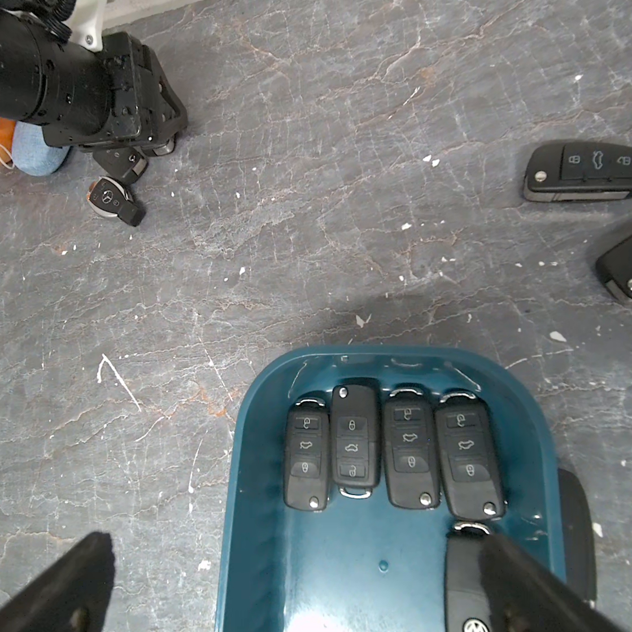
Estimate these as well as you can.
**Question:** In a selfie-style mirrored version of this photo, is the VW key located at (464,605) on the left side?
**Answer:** yes

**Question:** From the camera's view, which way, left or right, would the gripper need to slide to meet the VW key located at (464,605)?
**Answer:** right

